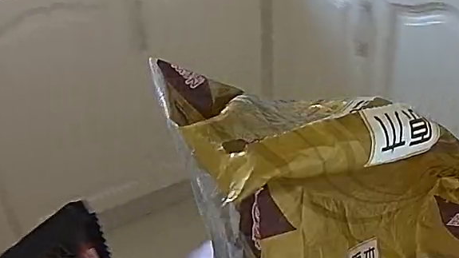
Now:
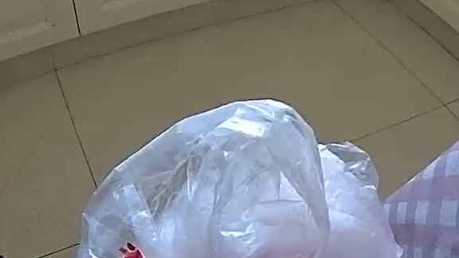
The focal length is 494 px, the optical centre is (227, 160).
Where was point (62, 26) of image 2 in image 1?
[5, 238]
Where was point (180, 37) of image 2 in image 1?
[104, 235]
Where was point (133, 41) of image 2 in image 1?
hidden
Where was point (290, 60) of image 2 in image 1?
[194, 242]
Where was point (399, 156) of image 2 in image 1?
out of view
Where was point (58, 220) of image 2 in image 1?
out of view
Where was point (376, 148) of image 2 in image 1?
out of view
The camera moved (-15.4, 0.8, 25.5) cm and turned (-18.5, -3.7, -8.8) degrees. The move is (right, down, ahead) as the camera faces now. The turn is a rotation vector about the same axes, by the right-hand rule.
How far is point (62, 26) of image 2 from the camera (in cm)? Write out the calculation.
In image 1: (5, 238)
Lens distortion: too large to triangulate
Depth ≈ 104.6 cm
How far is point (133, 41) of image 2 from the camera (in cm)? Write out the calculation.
In image 1: hidden, so can't triangulate
Depth ≈ 116.9 cm
